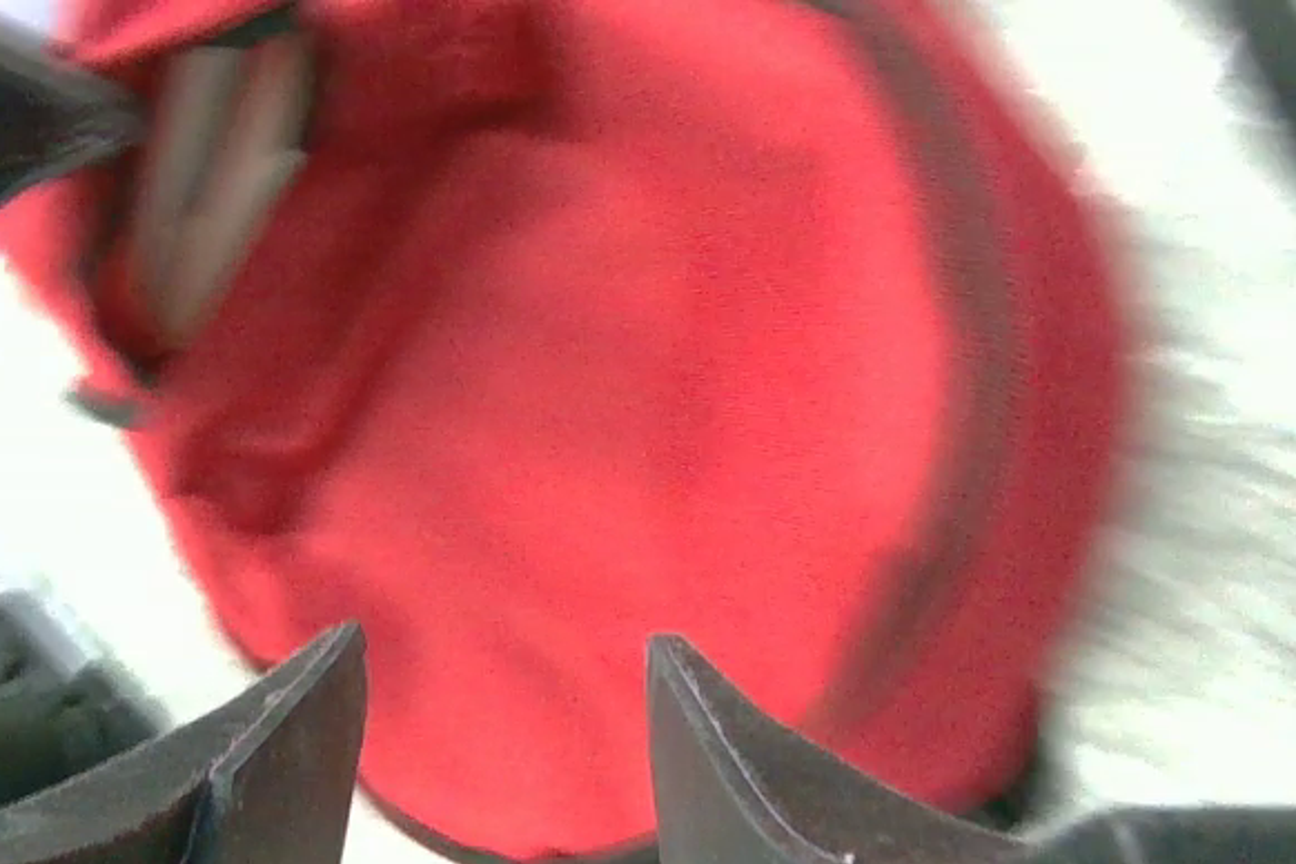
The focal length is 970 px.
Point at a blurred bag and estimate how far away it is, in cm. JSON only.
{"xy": [649, 379], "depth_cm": 27.2}
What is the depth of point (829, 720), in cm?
21.1
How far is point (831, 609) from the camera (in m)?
0.212
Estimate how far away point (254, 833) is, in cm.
9.1
